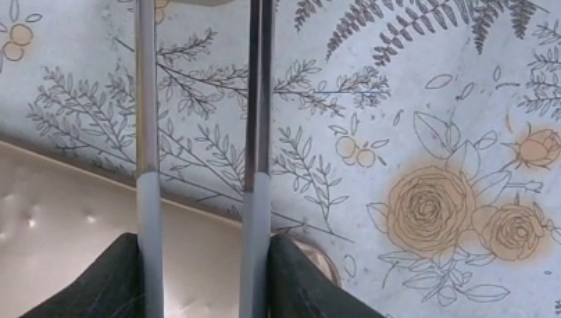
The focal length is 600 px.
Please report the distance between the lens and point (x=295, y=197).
0.272 metres from the camera.
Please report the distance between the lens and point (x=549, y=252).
0.291 metres from the camera.
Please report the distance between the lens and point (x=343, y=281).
0.279 metres from the camera.
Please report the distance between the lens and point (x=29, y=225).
0.256 metres from the camera.
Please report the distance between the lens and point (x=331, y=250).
0.277 metres from the camera.
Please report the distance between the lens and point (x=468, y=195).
0.283 metres from the camera.
